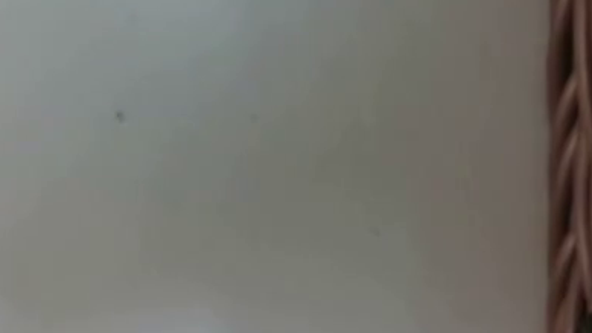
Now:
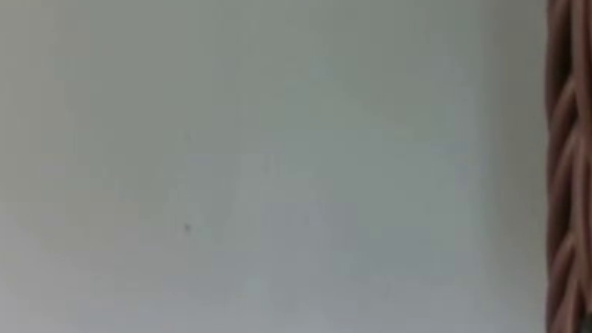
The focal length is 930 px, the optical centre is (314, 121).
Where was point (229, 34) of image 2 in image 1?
out of view
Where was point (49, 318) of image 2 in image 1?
out of view
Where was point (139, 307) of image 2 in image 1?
out of view
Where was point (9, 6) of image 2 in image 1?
out of view
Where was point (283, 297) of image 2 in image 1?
out of view
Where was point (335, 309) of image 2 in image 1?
out of view
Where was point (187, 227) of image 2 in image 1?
out of view
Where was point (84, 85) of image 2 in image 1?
out of view
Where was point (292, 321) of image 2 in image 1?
out of view
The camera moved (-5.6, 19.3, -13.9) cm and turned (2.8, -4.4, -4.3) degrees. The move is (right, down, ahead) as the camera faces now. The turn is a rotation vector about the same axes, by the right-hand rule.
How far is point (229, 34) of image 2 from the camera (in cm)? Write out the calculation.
Same point in image 1: out of view, so can't triangulate
Estimated depth: about 25.7 cm
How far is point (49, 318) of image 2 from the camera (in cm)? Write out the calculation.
Same point in image 1: out of view, so can't triangulate
Estimated depth: about 24.9 cm
